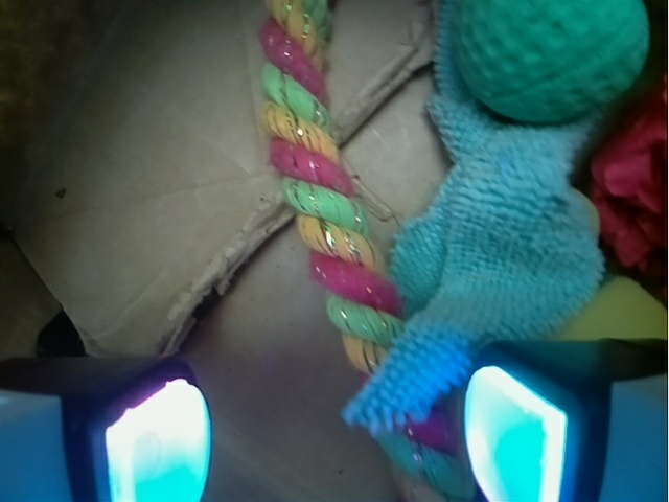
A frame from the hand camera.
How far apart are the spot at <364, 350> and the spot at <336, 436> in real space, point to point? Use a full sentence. Measured in 3D, the distance from the spot at <364, 350> to the spot at <336, 436> is 5.0 centimeters.
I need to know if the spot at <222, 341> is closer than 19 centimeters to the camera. yes
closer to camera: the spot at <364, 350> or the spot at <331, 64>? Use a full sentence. Of the spot at <364, 350> and the spot at <331, 64>, the one in front from the camera's view is the spot at <364, 350>.
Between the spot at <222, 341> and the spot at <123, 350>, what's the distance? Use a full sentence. The straight-line distance between the spot at <222, 341> and the spot at <123, 350> is 3.2 centimeters.
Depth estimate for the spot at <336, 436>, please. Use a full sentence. The range from the camera to the spot at <336, 436> is 11.0 centimeters.
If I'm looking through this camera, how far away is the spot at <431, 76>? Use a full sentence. The distance between the lens and the spot at <431, 76> is 9.8 centimeters.
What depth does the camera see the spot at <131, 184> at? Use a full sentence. From the lens, the spot at <131, 184> is about 11.3 centimeters away.
